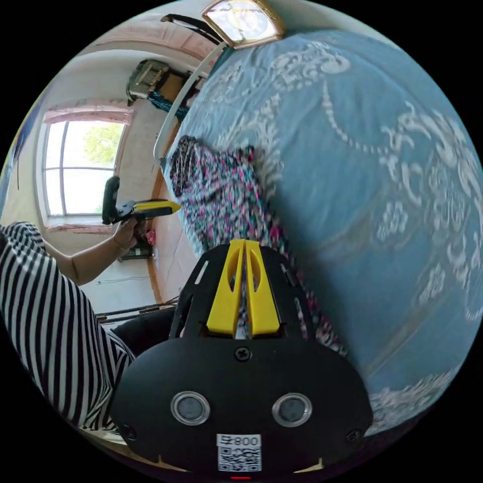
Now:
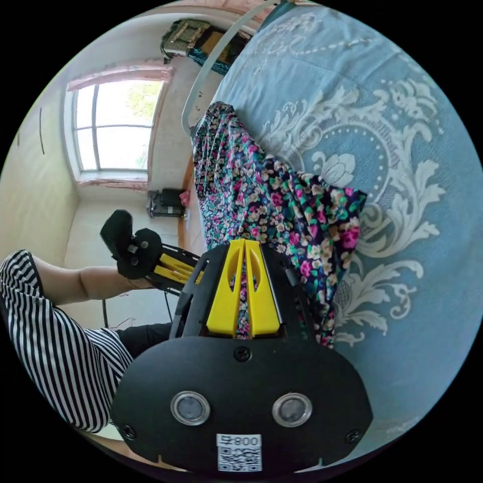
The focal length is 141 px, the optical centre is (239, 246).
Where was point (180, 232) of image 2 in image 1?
[151, 272]
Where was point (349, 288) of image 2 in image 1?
[260, 175]
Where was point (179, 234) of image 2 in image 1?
[150, 274]
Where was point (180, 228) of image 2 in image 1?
[151, 269]
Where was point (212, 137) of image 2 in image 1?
[184, 156]
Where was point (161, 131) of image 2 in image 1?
[123, 173]
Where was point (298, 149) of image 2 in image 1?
[229, 146]
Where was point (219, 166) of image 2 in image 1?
[191, 168]
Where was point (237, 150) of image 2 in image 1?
[202, 154]
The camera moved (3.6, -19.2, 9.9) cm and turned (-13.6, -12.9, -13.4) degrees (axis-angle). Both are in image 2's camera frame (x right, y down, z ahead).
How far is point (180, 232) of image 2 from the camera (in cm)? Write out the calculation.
In image 1: (151, 272)
Lens distortion: too large to triangulate
Estimated depth ≈ 299.6 cm
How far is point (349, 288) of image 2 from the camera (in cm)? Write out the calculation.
In image 1: (260, 175)
Lens distortion: too large to triangulate
Estimated depth ≈ 8.5 cm
